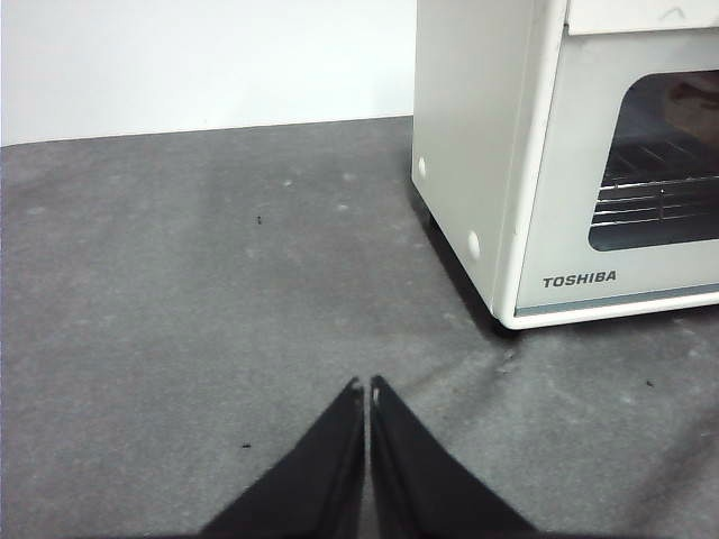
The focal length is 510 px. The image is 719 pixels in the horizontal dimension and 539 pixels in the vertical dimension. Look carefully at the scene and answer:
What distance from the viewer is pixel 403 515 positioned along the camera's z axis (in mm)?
71

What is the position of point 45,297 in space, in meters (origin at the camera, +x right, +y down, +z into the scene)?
(-0.229, 0.019, 0.364)

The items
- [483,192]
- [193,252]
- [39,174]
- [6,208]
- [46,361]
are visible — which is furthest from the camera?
[39,174]

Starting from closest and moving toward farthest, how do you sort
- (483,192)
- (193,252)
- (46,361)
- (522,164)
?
(522,164) < (483,192) < (46,361) < (193,252)

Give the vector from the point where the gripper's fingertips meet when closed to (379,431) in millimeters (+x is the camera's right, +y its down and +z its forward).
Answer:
(1, 0, -29)

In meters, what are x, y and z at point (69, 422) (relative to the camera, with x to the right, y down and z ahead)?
(-0.155, 0.080, 0.267)

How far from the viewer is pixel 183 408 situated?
273 millimetres

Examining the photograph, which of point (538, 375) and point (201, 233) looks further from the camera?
point (201, 233)

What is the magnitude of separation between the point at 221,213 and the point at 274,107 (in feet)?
0.864

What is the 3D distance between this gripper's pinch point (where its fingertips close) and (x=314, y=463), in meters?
0.041

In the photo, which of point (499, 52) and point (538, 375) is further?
point (538, 375)

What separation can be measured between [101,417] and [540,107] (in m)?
0.263

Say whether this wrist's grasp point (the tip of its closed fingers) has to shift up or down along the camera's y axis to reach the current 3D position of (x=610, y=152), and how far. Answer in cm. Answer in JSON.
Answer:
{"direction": "up", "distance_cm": 8.3}

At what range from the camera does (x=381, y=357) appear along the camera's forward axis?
0.303 meters

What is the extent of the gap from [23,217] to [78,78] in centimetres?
24.2

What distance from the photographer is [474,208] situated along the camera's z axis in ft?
0.969

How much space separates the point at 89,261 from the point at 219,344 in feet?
0.535

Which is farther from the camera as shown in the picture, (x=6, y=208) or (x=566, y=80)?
(x=6, y=208)

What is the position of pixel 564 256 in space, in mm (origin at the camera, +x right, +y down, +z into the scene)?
(100, -7, 261)

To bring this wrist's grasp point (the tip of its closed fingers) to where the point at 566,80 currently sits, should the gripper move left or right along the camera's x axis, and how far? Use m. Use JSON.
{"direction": "right", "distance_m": 0.080}

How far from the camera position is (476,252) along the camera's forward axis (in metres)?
0.299

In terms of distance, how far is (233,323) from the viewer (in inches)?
13.11

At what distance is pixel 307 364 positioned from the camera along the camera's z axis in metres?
0.300

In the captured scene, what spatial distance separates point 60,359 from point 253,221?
0.644ft

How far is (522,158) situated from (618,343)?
14.9 centimetres

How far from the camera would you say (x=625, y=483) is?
23.1 cm

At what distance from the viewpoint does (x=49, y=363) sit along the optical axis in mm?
306
